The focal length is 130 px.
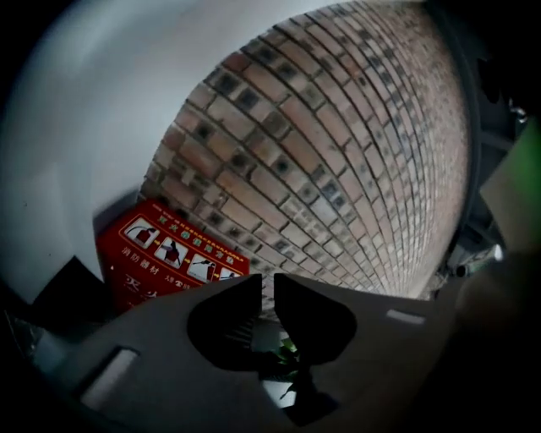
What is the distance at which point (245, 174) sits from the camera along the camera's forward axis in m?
0.313

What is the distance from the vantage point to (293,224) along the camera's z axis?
0.398 meters

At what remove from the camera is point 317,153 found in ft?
1.004

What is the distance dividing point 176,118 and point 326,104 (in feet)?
1.233

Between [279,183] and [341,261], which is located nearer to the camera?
[279,183]

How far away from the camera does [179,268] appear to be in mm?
232

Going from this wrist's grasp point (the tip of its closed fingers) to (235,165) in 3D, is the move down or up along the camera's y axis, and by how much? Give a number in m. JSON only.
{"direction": "up", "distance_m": 0.171}

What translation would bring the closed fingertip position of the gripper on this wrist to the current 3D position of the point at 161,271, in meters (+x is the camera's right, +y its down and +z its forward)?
(-0.228, 0.066, 0.086)

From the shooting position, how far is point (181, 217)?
321mm

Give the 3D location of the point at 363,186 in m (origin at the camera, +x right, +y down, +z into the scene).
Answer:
(0.311, -0.087, 0.365)

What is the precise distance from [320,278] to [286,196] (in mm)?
476

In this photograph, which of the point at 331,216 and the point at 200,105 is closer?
the point at 200,105

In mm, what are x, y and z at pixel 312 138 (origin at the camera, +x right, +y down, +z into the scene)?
(106, -188, 288)

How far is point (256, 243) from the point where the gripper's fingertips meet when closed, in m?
0.316

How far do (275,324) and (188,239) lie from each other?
0.969 metres

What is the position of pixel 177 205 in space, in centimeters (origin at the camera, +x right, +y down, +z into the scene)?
(-27.3, -2.0, 32.8)

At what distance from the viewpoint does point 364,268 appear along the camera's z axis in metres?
0.596

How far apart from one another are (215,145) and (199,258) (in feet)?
0.919

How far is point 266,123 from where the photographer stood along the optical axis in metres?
0.263

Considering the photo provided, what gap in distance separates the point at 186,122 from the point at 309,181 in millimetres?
353

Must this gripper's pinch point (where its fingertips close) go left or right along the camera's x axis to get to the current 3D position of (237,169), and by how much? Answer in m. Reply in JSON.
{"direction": "left", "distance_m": 0.091}

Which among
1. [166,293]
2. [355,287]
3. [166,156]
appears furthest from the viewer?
[355,287]

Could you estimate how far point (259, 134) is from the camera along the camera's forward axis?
27.4 centimetres

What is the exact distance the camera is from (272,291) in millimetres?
573

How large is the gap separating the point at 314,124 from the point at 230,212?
32.5 centimetres

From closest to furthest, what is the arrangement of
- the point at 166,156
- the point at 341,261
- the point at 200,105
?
1. the point at 200,105
2. the point at 166,156
3. the point at 341,261

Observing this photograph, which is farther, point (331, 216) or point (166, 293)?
point (331, 216)
